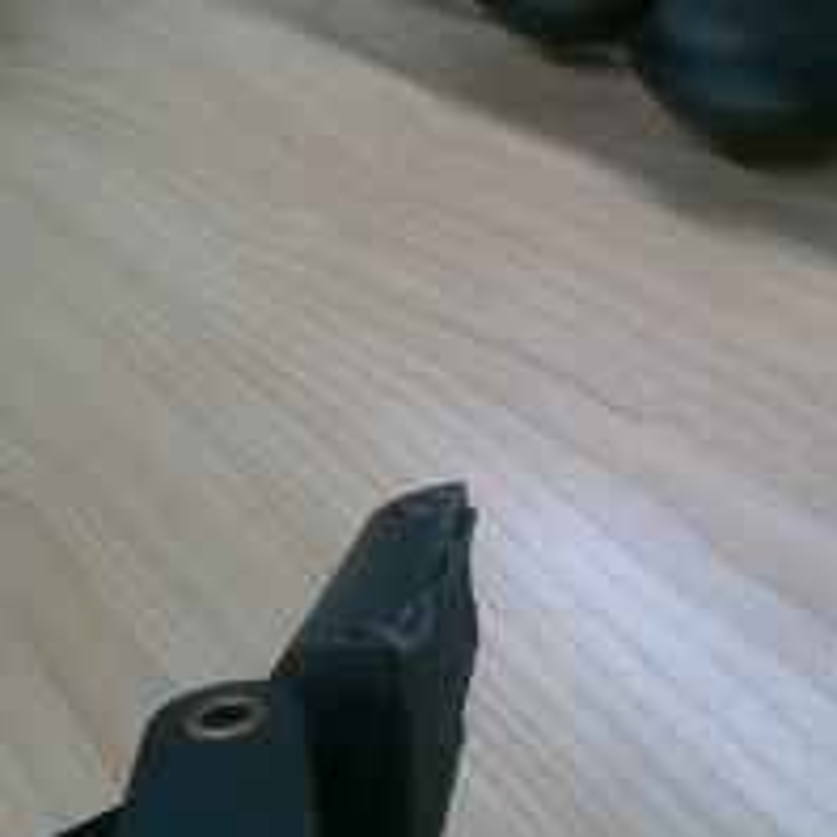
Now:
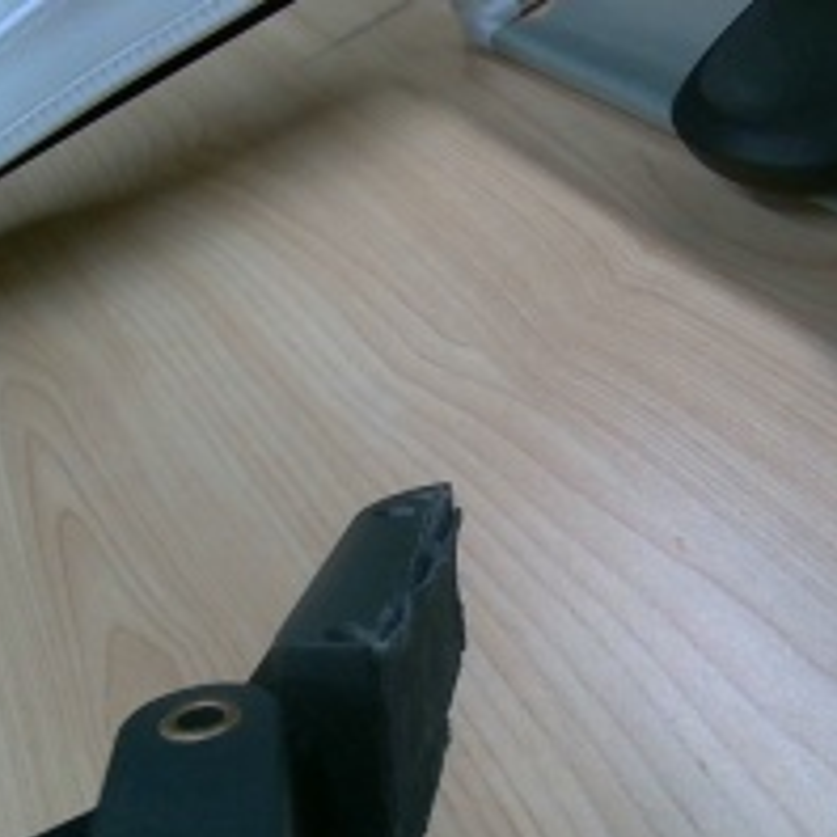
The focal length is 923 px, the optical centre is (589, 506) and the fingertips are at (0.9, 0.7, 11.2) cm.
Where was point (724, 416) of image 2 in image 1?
[531, 232]
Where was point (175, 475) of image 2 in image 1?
[15, 350]
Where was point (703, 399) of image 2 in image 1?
[511, 221]
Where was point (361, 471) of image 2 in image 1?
[202, 322]
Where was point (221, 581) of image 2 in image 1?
[71, 429]
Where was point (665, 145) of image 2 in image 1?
[469, 24]
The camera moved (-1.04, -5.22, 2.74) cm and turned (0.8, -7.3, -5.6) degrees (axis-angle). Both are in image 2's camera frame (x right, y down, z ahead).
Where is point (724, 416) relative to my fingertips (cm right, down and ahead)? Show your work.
Same point in image 1: (531, 232)
Lens distortion: small
Corrected for the turn = (531, 232) rotated by (-0.8, 7.3, 5.6) degrees = (675, 247)
Parallax in y = 247 - 416 = -169 px
Pixels from centre = 247 - 506 = -259 px
Depth = (focal length · move down - pixels from centre · move ahead) / parallax = (923 · (-5.22) - (-259) · 2.74) / (-169) = (-4818.06 - (-709.66)) / (-169) = -4108.4 / (-169) = 24.3 cm
Right of the camera = (x - centre x) · depth / focal length = (724 - 589) · 24.3 / 923 = 3.6 cm
Down from the camera = (y - centre y) · depth / focal length = (416 - 506) · 24.3 / 923 = -2.4 cm
Offset = (right, down, depth) - fingertips = (3.6, -2.4, 24.3) - (0.9, 0.7, 11.2) = (2.7, -3.1, 13.1) cm
Between the fingers? no
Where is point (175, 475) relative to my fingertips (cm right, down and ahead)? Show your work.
Same point in image 1: (15, 350)
Lens distortion: small
Corrected for the turn = (15, 350) rotated by (-0.8, 7.3, 5.6) degrees = (184, 327)
Parallax in y = 327 - 475 = -148 px
Pixels from centre = 327 - 506 = -179 px
Depth = (focal length · move down - pixels from centre · move ahead) / parallax = (923 · (-5.22) - (-179) · 2.74) / (-148) = (-4818.06 - (-490.46)) / (-148) = -4327.6 / (-148) = 29.2 cm
Right of the camera = (x - centre x) · depth / focal length = (175 - 589) · 29.2 / 923 = -13.1 cm
Down from the camera = (y - centre y) · depth / focal length = (475 - 506) · 29.2 / 923 = -1.0 cm
Offset = (right, down, depth) - fingertips = (-13.1, -1.0, 29.2) - (0.9, 0.7, 11.2) = (-14.0, -1.7, 18.0) cm
Between the fingers? no
